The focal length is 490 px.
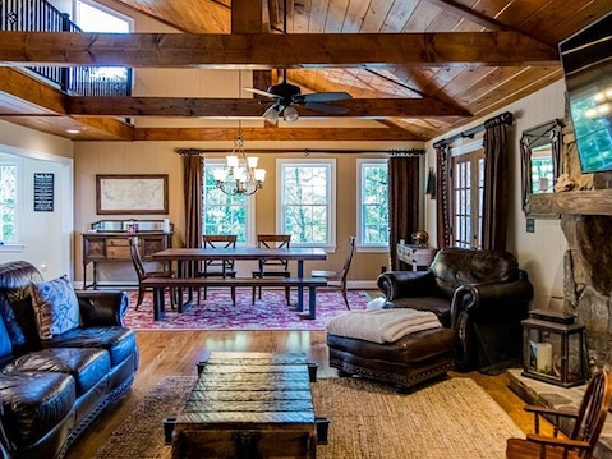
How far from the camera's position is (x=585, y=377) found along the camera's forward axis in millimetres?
3586

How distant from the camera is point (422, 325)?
3984 millimetres

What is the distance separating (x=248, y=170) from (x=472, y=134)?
9.47 feet

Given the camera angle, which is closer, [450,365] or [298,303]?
[450,365]

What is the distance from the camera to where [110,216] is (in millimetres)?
8274

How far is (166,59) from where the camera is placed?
3.65 m

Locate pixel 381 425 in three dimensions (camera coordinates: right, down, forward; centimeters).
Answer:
(48, 125, 321)

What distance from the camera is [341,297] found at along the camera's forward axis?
7.58 metres

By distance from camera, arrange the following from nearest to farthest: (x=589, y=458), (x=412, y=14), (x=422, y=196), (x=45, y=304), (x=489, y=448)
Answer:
(x=589, y=458) → (x=489, y=448) → (x=45, y=304) → (x=412, y=14) → (x=422, y=196)

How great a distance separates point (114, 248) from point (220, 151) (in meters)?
2.31

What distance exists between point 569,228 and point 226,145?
5.89 meters

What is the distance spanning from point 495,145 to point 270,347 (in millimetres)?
3114

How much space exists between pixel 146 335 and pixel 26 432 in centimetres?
308

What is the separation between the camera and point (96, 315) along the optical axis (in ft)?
12.7

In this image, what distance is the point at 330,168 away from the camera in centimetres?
840

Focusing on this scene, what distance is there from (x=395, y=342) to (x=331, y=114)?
258cm

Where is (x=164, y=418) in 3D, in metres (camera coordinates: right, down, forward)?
(-0.93, 1.24, 3.29)

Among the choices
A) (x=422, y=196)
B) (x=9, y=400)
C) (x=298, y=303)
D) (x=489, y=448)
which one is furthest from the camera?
(x=422, y=196)

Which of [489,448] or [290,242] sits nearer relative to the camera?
[489,448]

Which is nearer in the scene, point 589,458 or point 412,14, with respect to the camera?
point 589,458

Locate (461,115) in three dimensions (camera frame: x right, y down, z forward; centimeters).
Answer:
(190, -138, 598)

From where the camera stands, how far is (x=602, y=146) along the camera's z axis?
10.1ft

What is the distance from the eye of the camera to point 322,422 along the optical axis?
102 inches
